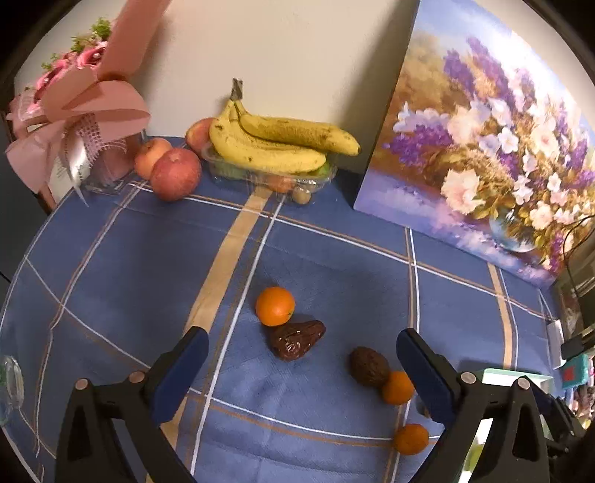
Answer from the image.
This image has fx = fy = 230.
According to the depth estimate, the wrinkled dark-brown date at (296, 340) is 0.193 m from the camera.
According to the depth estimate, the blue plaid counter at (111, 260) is 0.219 m from the camera.
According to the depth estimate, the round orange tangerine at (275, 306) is 0.199 m from the camera.
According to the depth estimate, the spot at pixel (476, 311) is 0.264 m from the camera.
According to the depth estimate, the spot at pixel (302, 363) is 0.203 m from the camera.
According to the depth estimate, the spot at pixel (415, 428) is 0.156 m from the camera.
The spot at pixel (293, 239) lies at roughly 0.278 m from the camera.
